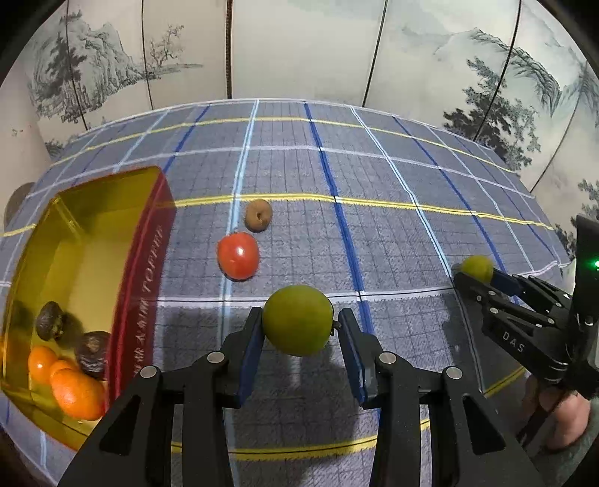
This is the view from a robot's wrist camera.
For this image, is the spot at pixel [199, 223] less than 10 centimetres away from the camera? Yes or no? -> no
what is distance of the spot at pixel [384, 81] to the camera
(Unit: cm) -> ~61.6 centimetres
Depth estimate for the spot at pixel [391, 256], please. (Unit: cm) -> ~19.9 centimetres
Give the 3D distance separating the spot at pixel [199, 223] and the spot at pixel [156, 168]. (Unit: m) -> ~0.069 metres
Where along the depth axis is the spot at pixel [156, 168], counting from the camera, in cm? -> ~17.0 centimetres
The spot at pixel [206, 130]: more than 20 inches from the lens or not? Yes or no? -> no
